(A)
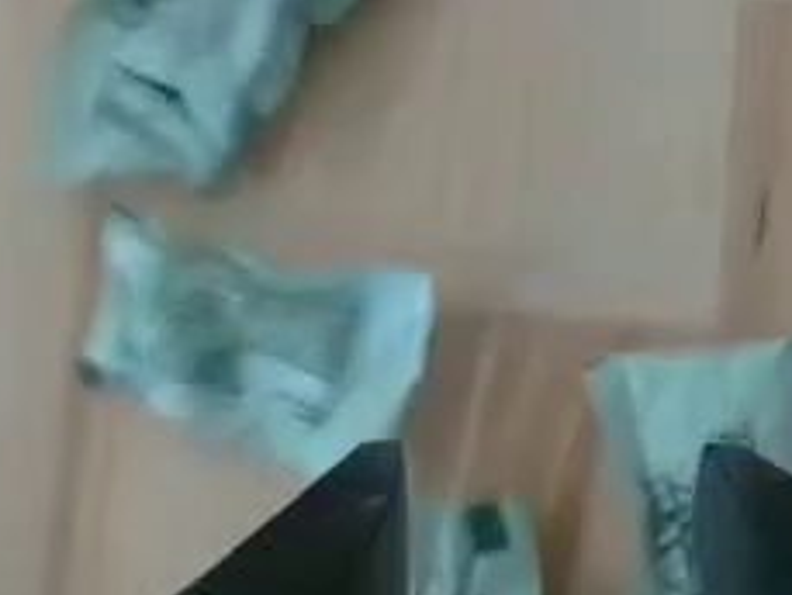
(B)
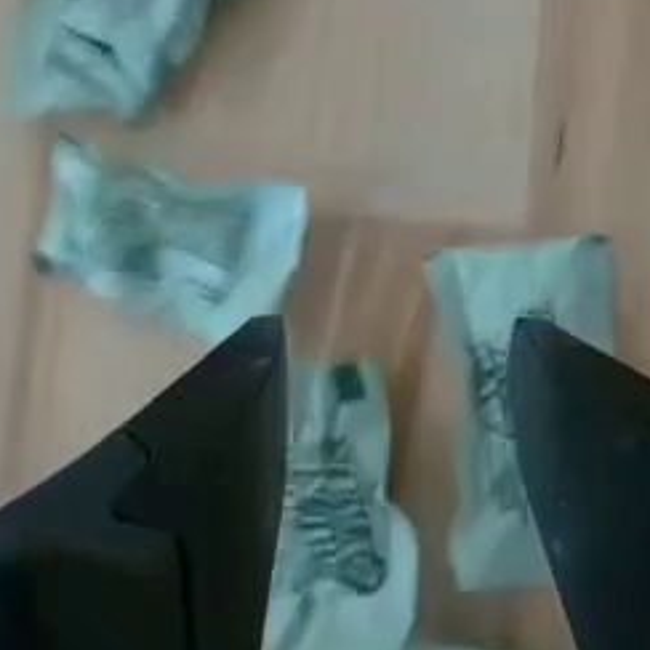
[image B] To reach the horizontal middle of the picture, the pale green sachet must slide right.
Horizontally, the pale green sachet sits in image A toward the left.
